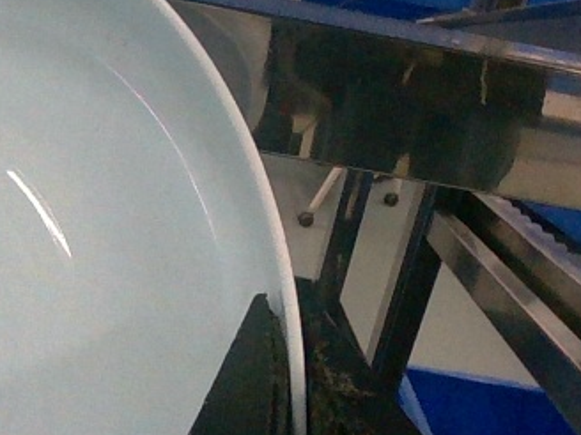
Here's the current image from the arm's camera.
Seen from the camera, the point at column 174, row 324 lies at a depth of 115 millimetres.
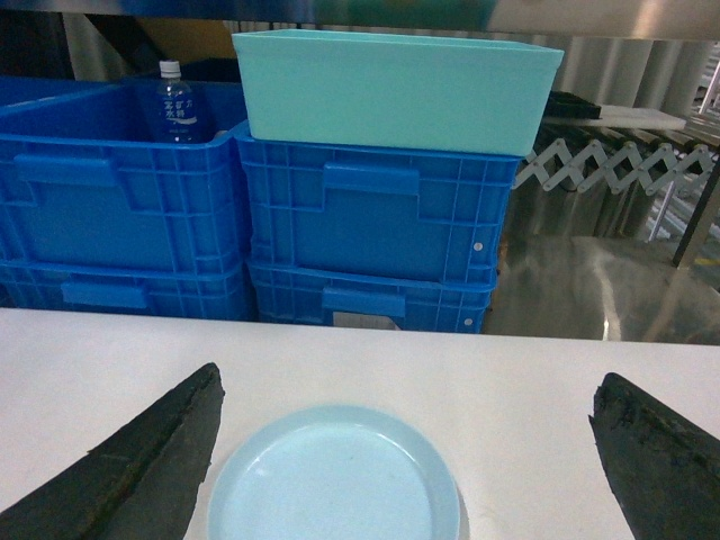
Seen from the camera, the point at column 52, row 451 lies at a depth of 384 millimetres.
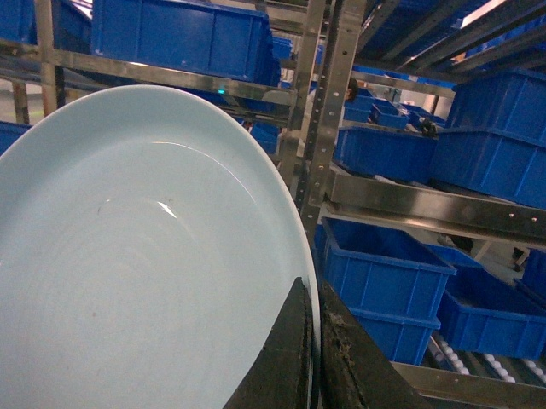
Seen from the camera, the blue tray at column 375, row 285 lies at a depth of 994 millimetres.
